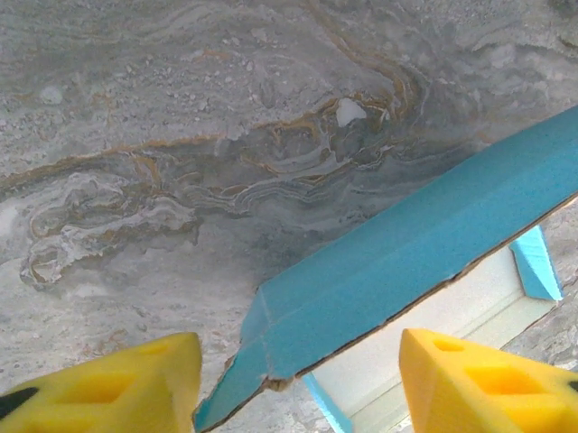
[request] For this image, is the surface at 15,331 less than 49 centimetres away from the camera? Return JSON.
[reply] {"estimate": true}
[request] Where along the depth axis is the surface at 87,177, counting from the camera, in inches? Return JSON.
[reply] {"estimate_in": 8.1}
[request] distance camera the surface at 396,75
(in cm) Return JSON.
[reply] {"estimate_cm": 24.7}
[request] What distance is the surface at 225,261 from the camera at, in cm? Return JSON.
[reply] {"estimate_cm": 23.3}
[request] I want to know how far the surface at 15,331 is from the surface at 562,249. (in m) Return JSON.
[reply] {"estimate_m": 0.410}
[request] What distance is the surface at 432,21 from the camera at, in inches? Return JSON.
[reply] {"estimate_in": 9.8}
